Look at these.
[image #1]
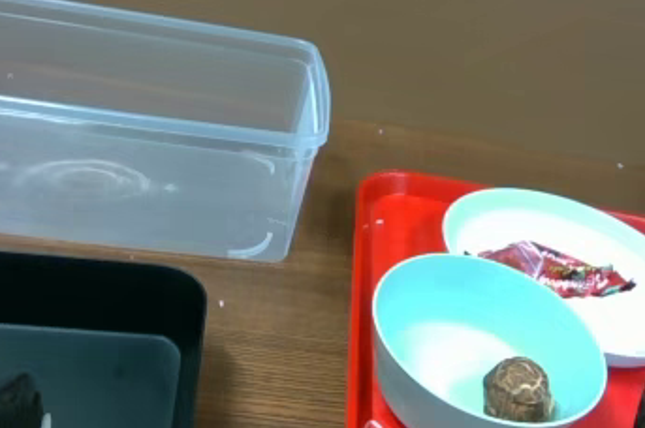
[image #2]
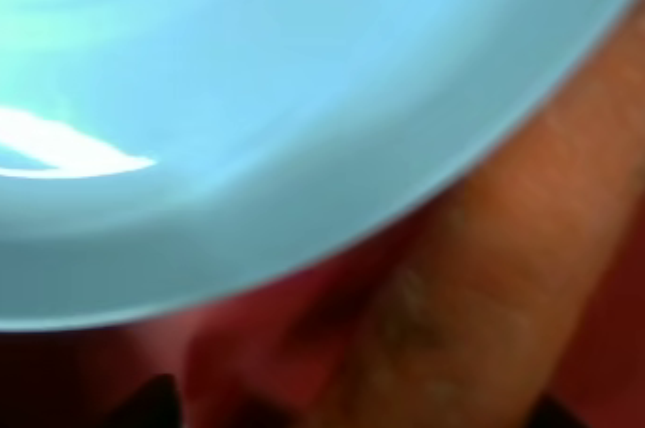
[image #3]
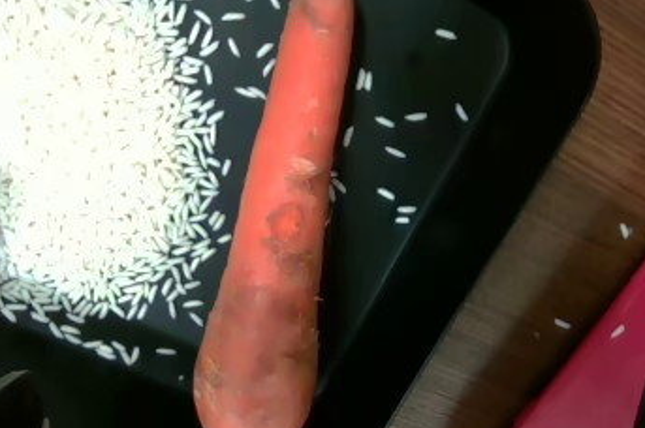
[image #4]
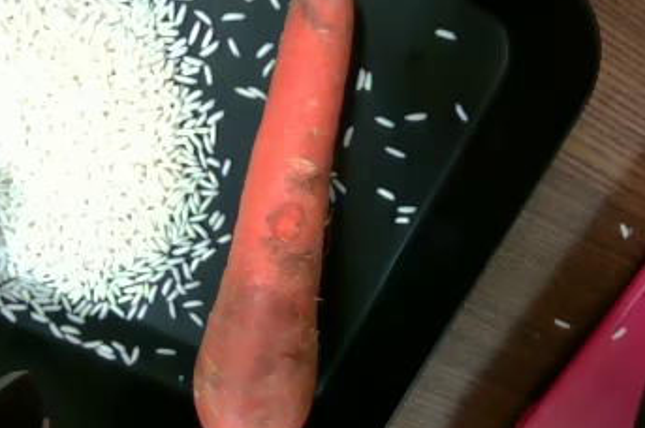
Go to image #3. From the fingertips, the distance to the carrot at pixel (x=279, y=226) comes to 3.6in.
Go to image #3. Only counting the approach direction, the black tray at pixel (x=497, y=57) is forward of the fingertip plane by 4.9in.
